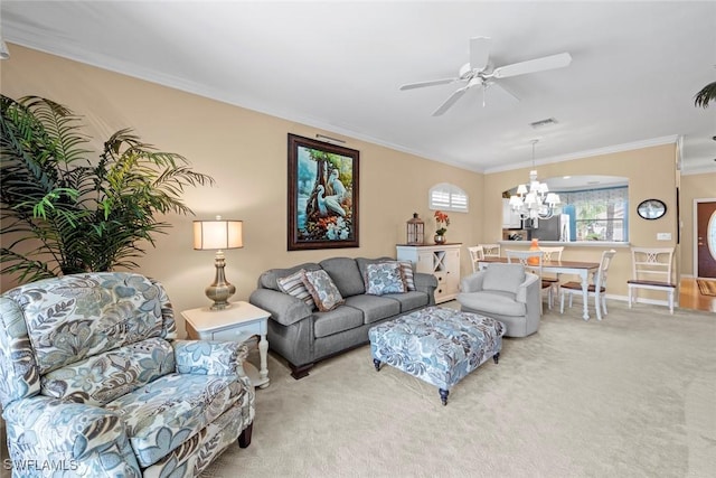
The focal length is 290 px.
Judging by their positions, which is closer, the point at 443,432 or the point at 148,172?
the point at 443,432

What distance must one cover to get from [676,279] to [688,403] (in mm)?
4237

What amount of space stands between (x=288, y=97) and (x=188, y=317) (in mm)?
2419

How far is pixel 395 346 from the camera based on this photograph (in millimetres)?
2443

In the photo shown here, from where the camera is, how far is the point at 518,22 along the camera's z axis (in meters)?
2.05

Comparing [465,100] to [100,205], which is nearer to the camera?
[100,205]

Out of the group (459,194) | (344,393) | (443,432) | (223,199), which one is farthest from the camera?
(459,194)

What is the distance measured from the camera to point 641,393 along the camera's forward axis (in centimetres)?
230

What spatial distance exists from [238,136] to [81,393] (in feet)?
8.39

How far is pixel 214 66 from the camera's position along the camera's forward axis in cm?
260

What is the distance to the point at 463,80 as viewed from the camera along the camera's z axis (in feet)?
7.95

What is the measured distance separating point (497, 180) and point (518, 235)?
1.65 metres

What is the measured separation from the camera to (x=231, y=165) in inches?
123

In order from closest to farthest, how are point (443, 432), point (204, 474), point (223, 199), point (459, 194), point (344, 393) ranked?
point (204, 474), point (443, 432), point (344, 393), point (223, 199), point (459, 194)

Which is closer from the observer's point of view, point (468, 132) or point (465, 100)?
point (465, 100)

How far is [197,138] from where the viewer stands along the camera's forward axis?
2.90 m

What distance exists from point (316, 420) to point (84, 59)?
10.9 feet

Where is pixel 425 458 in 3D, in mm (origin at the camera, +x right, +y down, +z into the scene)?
(388, 1257, 1677)

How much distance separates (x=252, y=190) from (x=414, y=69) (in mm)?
2058

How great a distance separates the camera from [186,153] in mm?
2828

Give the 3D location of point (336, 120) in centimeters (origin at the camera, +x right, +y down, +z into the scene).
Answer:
(-29, -156, 385)

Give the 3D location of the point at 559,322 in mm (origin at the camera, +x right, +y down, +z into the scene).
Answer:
(2747, 1141, 3980)

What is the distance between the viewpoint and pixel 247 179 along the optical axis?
323 centimetres
